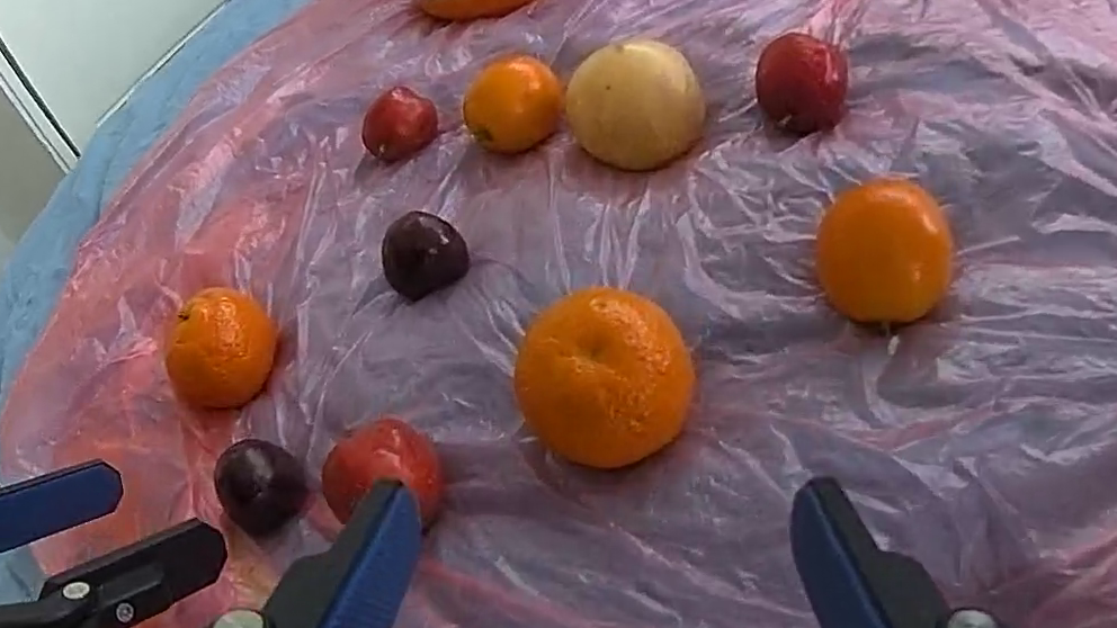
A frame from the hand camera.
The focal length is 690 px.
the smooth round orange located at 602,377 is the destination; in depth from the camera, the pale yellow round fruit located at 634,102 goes closer
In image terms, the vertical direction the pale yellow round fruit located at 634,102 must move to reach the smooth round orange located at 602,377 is down.
